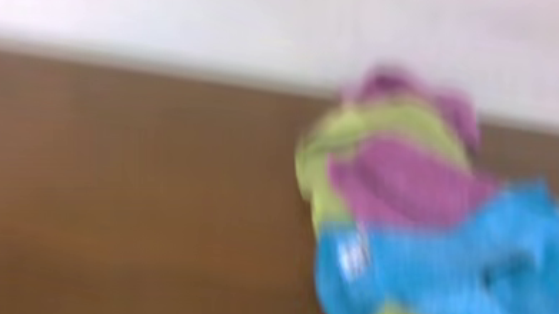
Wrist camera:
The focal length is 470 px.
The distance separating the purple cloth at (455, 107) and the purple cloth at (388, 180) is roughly 20.3cm.
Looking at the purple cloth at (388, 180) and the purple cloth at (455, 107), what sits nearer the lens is the purple cloth at (388, 180).
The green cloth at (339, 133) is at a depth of 48.6cm.
